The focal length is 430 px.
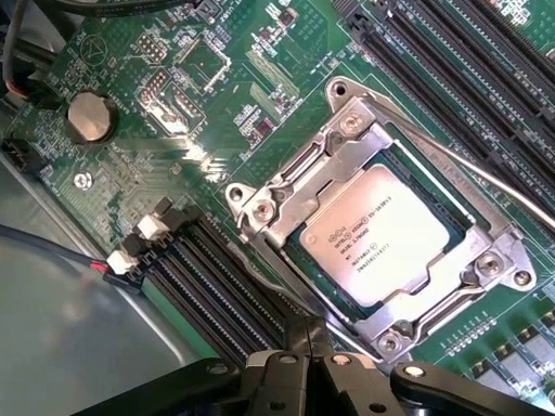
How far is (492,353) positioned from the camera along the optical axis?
15.8 cm

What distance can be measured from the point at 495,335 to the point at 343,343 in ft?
0.18

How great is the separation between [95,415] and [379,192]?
0.11 m

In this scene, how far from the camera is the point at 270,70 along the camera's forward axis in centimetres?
16.2

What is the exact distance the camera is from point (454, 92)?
146 millimetres

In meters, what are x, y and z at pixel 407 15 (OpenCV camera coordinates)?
(0.044, -0.066, 0.146)

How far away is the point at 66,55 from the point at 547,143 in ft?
0.62

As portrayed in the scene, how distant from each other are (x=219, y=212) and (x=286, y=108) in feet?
0.16

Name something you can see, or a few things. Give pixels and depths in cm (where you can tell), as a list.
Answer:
- cpu (386,247): 15.4 cm
- thin latch lever (500,187)

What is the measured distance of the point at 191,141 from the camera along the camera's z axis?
0.17m

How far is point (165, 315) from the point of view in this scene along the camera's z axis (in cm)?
18.4

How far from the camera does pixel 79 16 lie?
7.58 inches

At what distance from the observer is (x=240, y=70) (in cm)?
16.4

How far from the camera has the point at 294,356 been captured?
10.5 cm

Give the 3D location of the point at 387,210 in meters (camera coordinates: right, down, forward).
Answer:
(0.039, 0.001, 0.152)

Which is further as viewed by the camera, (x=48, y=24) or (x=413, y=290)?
(x=48, y=24)

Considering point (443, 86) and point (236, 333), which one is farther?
point (236, 333)

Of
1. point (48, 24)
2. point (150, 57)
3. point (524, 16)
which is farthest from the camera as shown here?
point (48, 24)
